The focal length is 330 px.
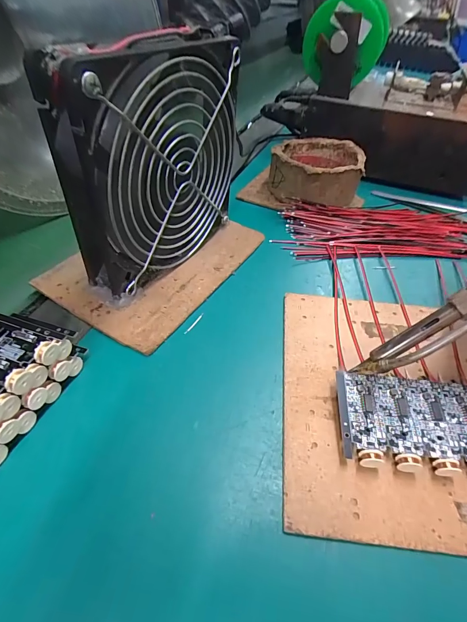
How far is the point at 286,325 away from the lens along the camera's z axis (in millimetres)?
199

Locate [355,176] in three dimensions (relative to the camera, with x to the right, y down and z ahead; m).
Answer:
(0.105, -0.115, 0.283)

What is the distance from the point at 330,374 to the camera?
0.575ft

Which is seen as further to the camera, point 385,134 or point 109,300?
point 385,134

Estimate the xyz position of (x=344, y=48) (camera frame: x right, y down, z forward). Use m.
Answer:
(0.100, -0.235, 0.296)

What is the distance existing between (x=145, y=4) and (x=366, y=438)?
29.8 centimetres

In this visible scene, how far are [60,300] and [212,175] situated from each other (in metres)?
0.125

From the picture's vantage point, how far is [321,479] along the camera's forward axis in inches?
5.46

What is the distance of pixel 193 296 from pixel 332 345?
0.090 m

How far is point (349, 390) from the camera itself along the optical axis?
0.160 meters

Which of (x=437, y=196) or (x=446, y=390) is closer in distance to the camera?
(x=446, y=390)

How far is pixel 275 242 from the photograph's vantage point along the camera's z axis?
264 millimetres

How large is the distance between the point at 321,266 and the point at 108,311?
0.154 metres

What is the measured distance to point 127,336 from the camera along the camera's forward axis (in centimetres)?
18.7

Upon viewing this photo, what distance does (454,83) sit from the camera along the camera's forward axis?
0.318m

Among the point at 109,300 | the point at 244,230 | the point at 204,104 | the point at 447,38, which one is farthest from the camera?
the point at 447,38

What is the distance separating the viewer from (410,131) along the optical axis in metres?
0.311

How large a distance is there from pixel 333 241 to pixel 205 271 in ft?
0.361

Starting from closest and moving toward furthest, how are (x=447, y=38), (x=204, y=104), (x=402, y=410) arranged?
1. (x=402, y=410)
2. (x=204, y=104)
3. (x=447, y=38)

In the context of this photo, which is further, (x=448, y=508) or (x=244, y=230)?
(x=244, y=230)

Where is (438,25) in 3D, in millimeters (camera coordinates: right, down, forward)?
(854, -1189, 1376)

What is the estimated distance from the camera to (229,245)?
254mm

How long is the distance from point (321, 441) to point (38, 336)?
0.456ft
